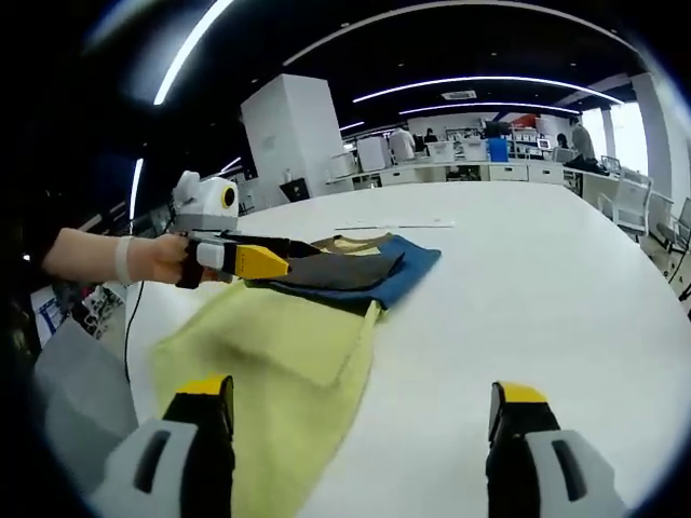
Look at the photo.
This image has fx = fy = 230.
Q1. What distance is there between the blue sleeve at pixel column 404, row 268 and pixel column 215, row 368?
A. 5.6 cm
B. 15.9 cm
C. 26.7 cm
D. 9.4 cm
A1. C.

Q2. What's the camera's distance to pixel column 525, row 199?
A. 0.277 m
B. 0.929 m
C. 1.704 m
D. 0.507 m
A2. D.

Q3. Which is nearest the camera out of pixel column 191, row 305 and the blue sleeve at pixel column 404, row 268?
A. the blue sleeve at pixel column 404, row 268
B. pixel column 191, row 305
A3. A.

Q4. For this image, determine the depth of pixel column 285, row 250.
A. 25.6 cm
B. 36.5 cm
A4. A.

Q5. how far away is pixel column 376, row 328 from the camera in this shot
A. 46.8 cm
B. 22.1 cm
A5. B.

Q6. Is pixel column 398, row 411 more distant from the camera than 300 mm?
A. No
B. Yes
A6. A.

